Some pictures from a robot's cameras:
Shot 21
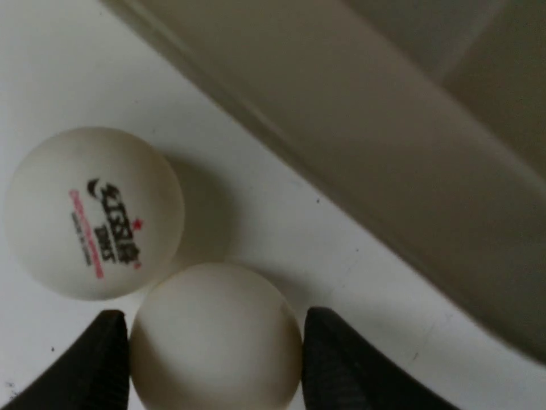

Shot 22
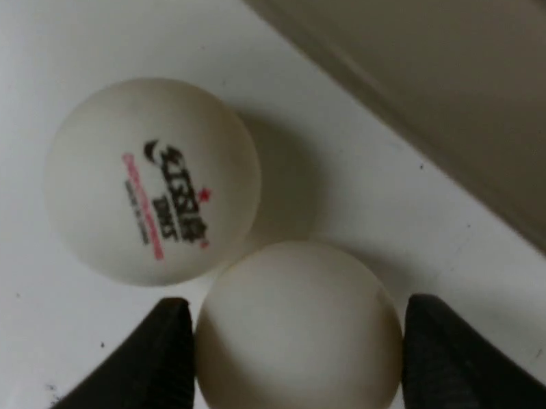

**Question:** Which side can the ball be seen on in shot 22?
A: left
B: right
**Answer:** A

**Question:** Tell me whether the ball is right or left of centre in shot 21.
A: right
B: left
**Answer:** B

